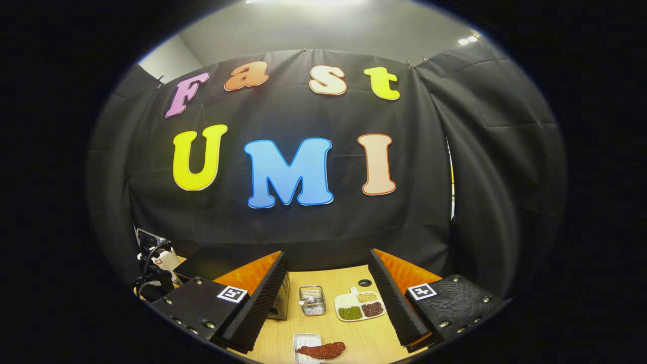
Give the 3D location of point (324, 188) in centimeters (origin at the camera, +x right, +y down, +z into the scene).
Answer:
(-0.1, 1.5, 63.8)

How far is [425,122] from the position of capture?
2.186 ft

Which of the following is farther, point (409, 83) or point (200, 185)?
point (409, 83)

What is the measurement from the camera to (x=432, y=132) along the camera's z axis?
0.658m

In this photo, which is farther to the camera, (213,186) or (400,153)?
(400,153)

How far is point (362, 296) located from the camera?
1.344ft

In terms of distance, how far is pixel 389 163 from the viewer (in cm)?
67.8

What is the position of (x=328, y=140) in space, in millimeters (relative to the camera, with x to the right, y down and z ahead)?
(16, -205, 634)

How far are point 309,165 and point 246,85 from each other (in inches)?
21.30

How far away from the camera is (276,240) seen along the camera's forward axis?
0.607 metres

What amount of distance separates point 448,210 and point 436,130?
1.540 ft

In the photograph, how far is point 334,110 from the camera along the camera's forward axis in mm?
636

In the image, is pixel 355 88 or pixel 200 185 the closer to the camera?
pixel 200 185

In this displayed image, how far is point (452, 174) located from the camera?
2.071ft

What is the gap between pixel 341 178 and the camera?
64.8 cm

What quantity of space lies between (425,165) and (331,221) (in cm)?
54.1

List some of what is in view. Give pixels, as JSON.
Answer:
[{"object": "small white tray", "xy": [304, 339]}, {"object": "small wire basket", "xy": [312, 301]}]

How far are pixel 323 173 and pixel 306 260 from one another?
0.425 metres
